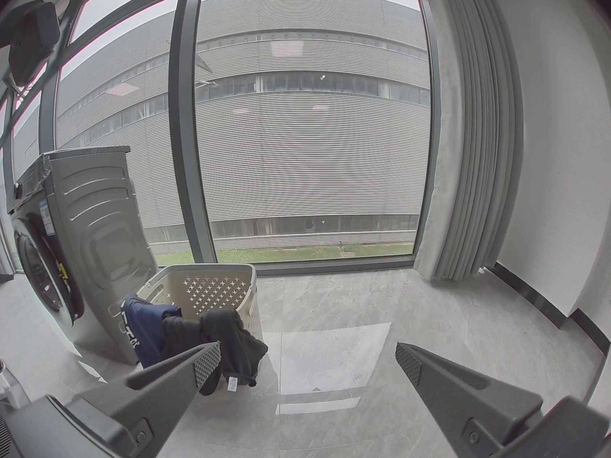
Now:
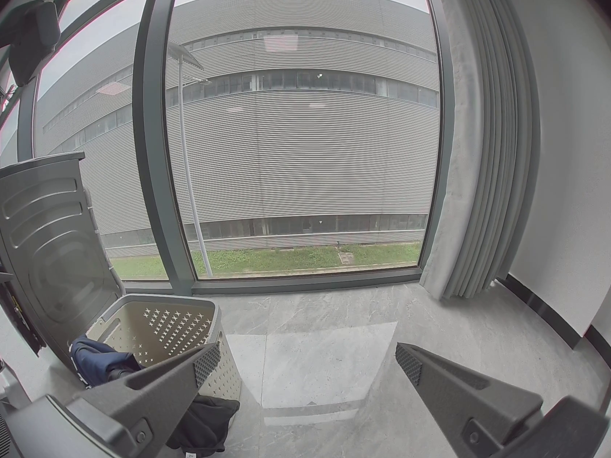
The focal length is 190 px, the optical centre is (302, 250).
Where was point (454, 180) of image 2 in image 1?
[440, 177]
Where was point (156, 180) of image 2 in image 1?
[189, 175]
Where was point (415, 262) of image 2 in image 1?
[410, 251]
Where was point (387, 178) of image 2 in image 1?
[384, 176]
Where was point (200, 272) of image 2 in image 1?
[220, 257]
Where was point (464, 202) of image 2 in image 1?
[448, 195]
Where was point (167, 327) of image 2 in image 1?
[204, 292]
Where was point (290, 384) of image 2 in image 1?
[305, 342]
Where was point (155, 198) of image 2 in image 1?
[187, 190]
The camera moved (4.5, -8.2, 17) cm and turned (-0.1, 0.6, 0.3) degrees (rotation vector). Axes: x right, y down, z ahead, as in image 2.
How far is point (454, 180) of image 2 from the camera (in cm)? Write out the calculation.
In image 1: (440, 177)
Lens distortion: too large to triangulate
Estimated depth: about 69.6 cm
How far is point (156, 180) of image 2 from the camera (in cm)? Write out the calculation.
In image 1: (189, 175)
Lens distortion: too large to triangulate
Estimated depth: about 69.9 cm
